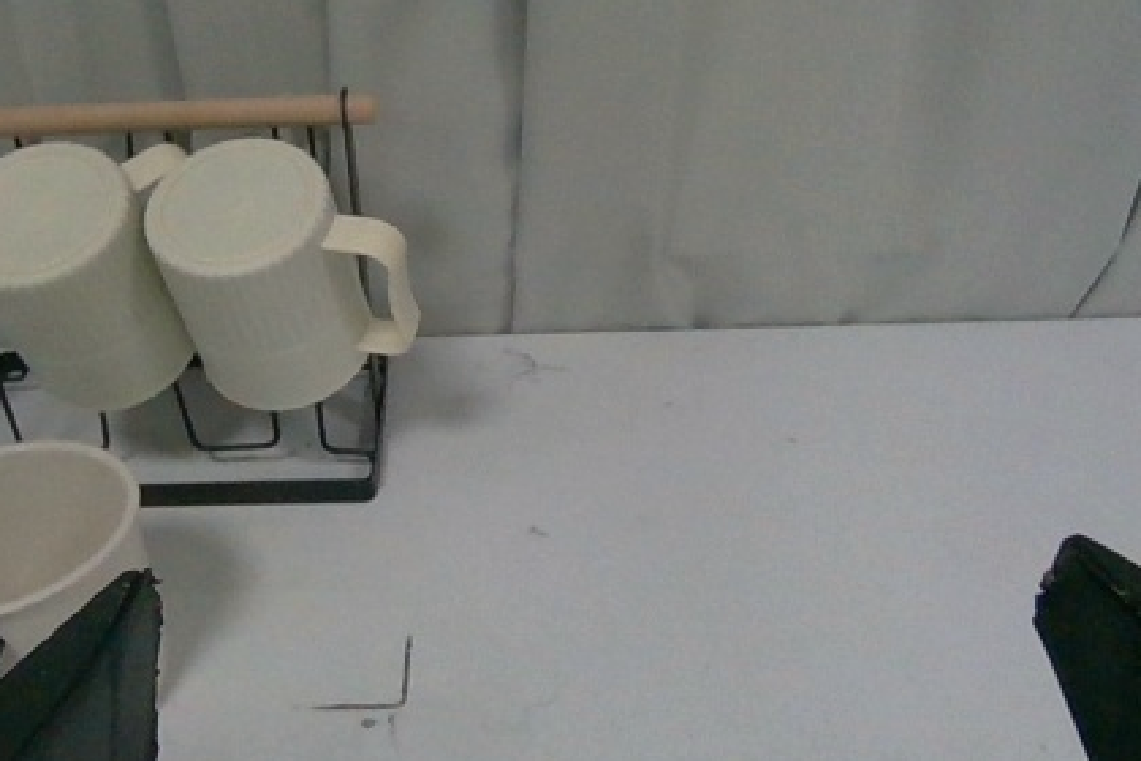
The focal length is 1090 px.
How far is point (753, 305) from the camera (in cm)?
63.5
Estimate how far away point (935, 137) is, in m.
0.564
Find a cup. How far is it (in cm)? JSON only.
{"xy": [254, 245], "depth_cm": 41.9}
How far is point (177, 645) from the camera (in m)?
0.440
